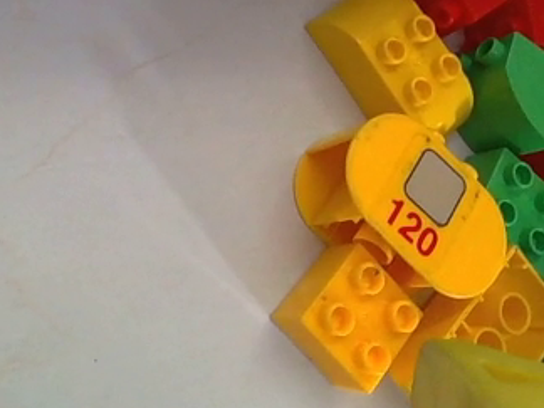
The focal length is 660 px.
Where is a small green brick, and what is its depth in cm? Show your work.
Position in the image: (523, 88)
Edges: (515, 151), (518, 34)
Apparent size = √((518 − 515)² + (151 − 34)²) = 117 px
True size ≈ 4.1 cm
Distance = focal length × true size / apparent size = 660 × 4.1 / 117 = 23.1 cm
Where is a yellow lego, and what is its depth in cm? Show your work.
Position in the image: (380, 42)
Edges: (353, 95), (437, 36)
Apparent size = √((437 − 353)² + (95 − 36)²) = 103 px
True size ≈ 3.5 cm
Distance = focal length × true size / apparent size = 660 × 3.5 / 103 = 22.4 cm
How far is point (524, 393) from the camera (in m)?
0.073
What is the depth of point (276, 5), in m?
0.233
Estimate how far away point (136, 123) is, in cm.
20.5
